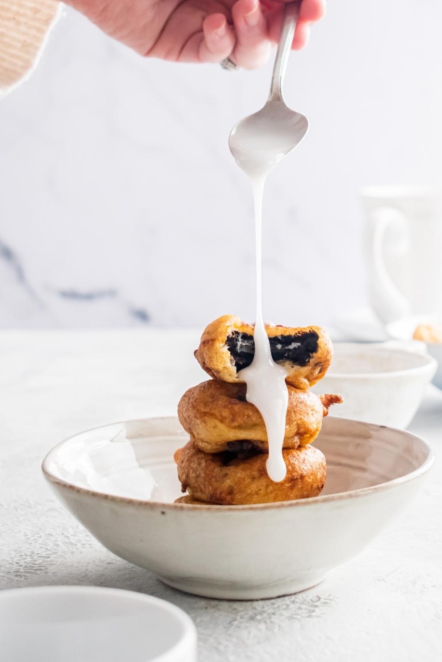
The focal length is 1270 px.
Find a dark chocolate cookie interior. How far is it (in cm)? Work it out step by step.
Position in the image: (277, 348)
Endpoints: (228, 349), (317, 347)
Size in the image = sqrt((317 - 228)**2 + (349 - 347)**2) = 89 px
True size ~ 4.0 cm
Distance from the camera = focal length * true size / size in the image = 1270 * 4.0 / 89 = 57.1 cm
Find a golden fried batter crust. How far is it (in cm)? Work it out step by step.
Position in the image: (243, 418)
Endpoints: (178, 415), (325, 415)
Size in the image = 325 - 178 = 147 px
True size ~ 6.6 cm
Distance from the camera = focal length * true size / size in the image = 1270 * 6.6 / 147 = 57.0 cm
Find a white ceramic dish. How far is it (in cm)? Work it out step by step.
Position in the image: (233, 536)
Endpoints: (61, 499), (400, 507)
Size in the image = sqrt((400 - 61)**2 + (507 - 499)**2) = 339 px
True size ~ 14.0 cm
Distance from the camera = focal length * true size / size in the image = 1270 * 14.0 / 339 = 52.4 cm
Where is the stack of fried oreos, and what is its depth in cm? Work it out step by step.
Position in the image: (242, 425)
Endpoints: (226, 504), (280, 327)
Size in the image = sqrt((280 - 226)**2 + (504 - 327)**2) = 185 px
True size ~ 8.3 cm
Distance from the camera = focal length * true size / size in the image = 1270 * 8.3 / 185 = 57.0 cm
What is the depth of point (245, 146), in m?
0.675
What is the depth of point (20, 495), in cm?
69.6
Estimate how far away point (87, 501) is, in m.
0.520
